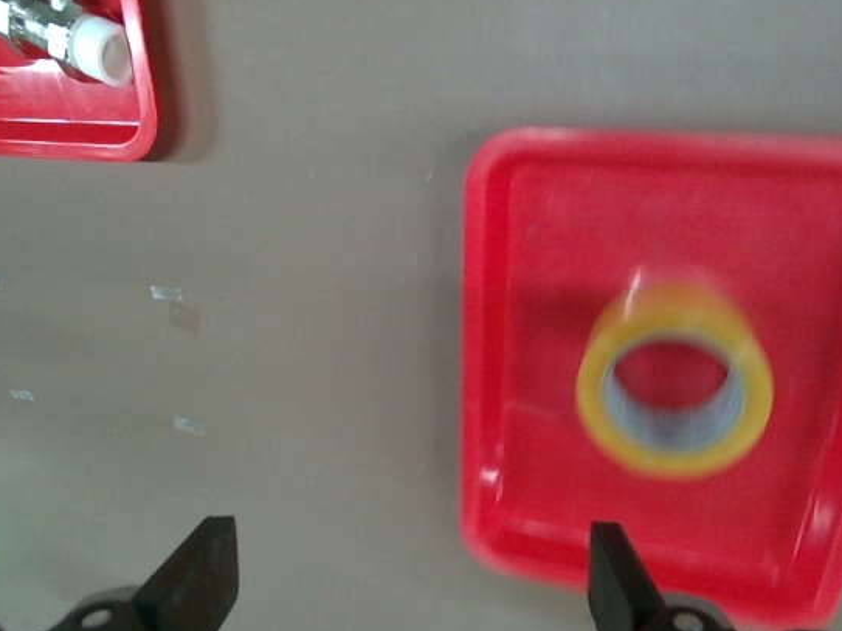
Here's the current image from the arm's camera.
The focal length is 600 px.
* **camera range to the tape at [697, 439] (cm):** 37.3
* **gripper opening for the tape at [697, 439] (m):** 0.110
